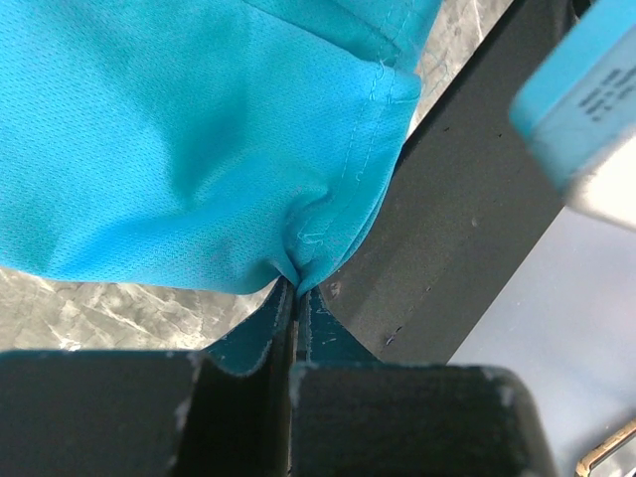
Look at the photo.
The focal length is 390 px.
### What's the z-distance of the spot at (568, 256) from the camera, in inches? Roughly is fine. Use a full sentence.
The spot at (568, 256) sits 10 inches from the camera.

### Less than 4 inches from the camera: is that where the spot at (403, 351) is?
no

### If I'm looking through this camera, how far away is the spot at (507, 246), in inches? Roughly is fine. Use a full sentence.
The picture puts the spot at (507, 246) at a depth of 9 inches.

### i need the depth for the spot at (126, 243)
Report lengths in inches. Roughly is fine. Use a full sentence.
The range from the camera to the spot at (126, 243) is 5 inches.

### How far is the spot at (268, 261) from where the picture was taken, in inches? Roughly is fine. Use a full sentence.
The picture puts the spot at (268, 261) at a depth of 6 inches.

